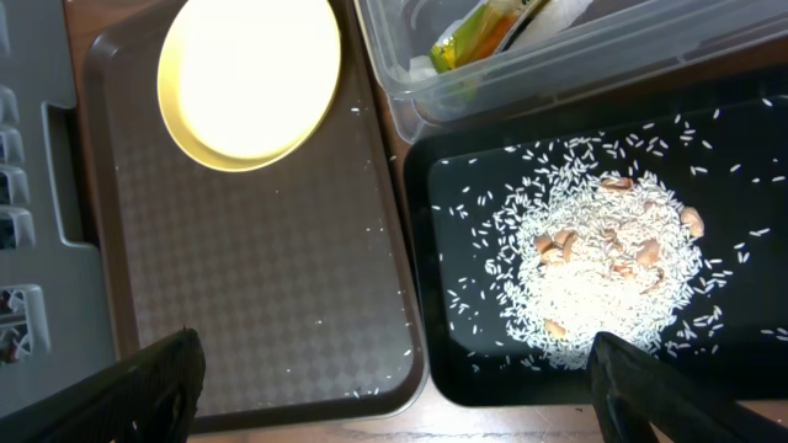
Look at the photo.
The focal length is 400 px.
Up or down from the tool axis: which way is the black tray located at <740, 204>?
Down
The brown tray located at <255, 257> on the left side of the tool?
Yes
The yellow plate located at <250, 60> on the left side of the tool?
Yes
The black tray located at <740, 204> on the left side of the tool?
No
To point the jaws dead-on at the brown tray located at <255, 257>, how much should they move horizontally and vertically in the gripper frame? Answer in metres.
Left by 0.123 metres; down by 0.108 metres
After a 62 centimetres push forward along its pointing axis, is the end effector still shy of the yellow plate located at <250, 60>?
No
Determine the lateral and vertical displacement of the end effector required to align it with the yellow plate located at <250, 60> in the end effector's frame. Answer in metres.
Left by 0.131 metres; up by 0.052 metres
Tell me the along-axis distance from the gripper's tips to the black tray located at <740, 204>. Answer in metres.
~0.169 metres
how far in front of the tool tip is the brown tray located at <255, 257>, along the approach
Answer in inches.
~9.4 inches
